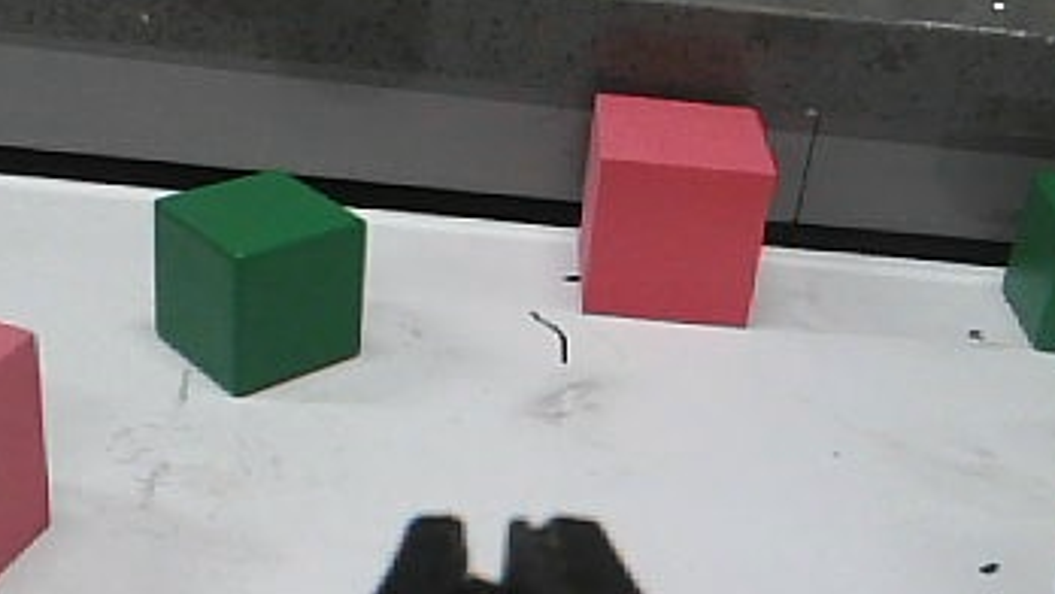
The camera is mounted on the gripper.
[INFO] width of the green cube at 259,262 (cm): 6.4
